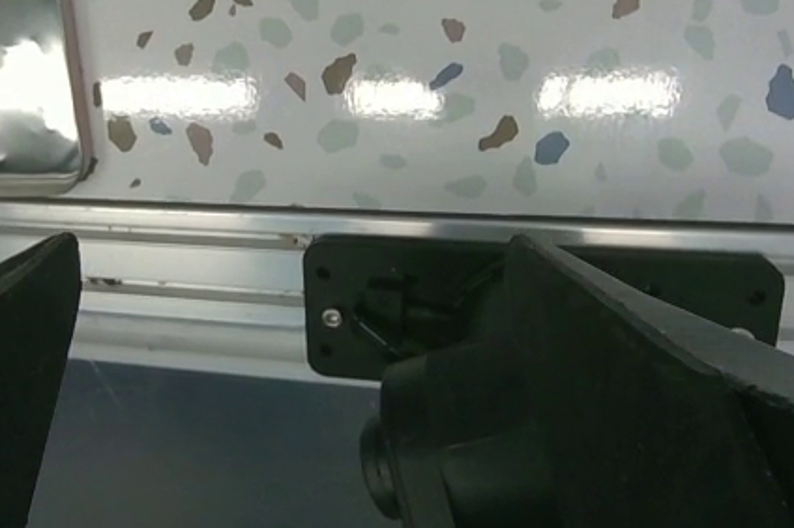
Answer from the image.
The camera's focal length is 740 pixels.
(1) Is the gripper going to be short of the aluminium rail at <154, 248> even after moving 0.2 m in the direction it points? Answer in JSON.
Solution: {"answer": false}
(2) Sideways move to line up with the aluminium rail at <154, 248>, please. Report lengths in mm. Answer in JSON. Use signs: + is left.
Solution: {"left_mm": 71}
